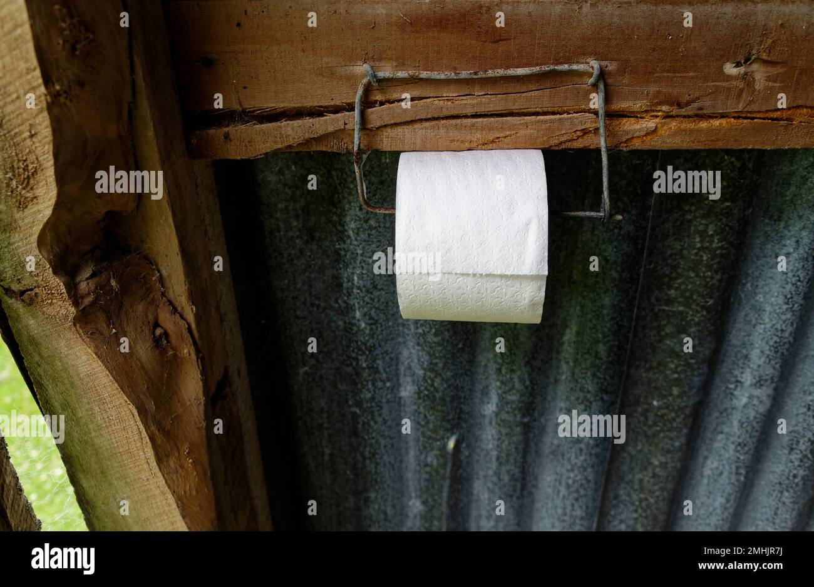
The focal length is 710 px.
the toilet paper holder @ (483,74) end-to-end length (inches):
7
the toilet paper holder @ (483,74) distance from viewpoint (inches):
19
grip width for the white toilet paper (inches):
4
